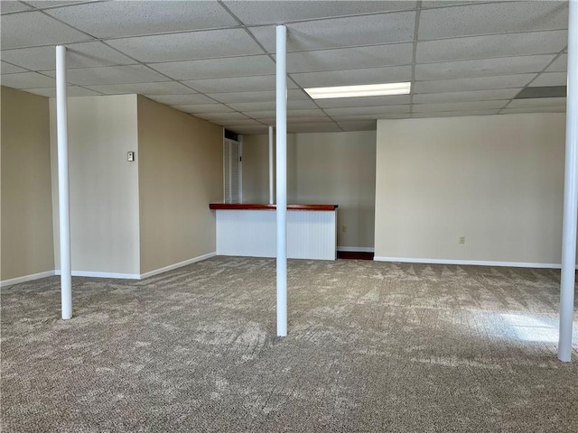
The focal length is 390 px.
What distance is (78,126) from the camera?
513 cm

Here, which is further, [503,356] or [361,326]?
[361,326]

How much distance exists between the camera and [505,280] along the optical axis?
5016 mm

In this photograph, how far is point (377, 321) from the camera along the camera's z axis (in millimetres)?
3400

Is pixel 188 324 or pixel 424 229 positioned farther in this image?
pixel 424 229

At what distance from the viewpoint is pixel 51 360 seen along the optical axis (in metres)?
2.59

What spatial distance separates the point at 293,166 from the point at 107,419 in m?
6.88

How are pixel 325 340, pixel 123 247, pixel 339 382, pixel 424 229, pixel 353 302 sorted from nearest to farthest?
pixel 339 382, pixel 325 340, pixel 353 302, pixel 123 247, pixel 424 229

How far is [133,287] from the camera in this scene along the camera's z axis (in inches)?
181

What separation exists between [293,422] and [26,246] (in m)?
4.50

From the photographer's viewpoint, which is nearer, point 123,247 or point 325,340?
point 325,340

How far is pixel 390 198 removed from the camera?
642 cm

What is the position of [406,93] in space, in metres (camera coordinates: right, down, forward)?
(1.42, -1.48, 4.70)

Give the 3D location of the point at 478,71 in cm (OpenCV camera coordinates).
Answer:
(186, -142, 383)

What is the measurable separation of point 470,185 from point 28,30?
19.3 feet

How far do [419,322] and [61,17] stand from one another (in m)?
3.62

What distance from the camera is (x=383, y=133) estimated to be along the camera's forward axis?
6.39 m

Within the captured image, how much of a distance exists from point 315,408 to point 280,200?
1.50 metres

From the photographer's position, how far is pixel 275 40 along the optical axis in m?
3.07

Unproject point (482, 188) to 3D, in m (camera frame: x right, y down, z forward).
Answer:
(3.05, -0.45, 6.14)

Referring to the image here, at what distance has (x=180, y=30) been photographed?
2.90m

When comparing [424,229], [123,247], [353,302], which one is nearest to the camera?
[353,302]

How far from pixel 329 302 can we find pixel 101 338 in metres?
2.11
